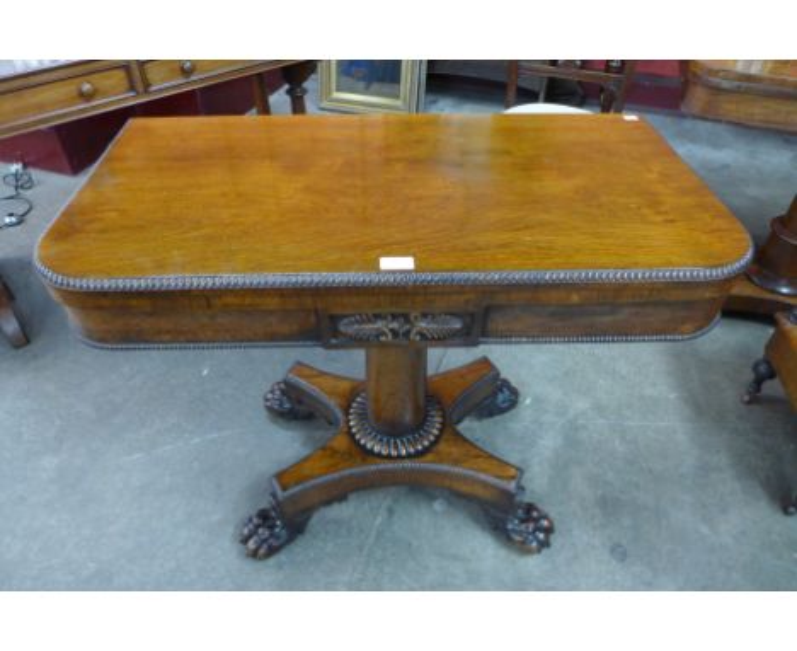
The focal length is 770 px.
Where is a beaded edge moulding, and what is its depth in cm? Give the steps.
Location: (392, 280)
Edges: (50, 280), (750, 259)
Apparent span = √((750 - 50)² + (280 - 259)²) = 700 px
True span ≈ 84.3 cm
Distance = focal length × true span / apparent span = 770 × 84.3 / 700 = 92.7 cm
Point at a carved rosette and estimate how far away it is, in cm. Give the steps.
Location: (401, 326)
Edges: (336, 328), (465, 326)
Apparent span = √((465 - 336)² + (328 - 326)²) = 129 px
True span ≈ 16.8 cm
Distance = focal length × true span / apparent span = 770 × 16.8 / 129 = 100.3 cm
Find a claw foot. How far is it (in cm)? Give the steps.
Location: (264, 534)
Edges: (247, 554), (278, 512)
Apparent span = √((278 - 247)² + (554 - 512)²) = 52 px
True span ≈ 9.3 cm
Distance = focal length × true span / apparent span = 770 × 9.3 / 52 = 137.7 cm
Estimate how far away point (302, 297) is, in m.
0.951
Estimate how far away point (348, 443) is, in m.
1.428
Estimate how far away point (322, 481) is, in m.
1.365
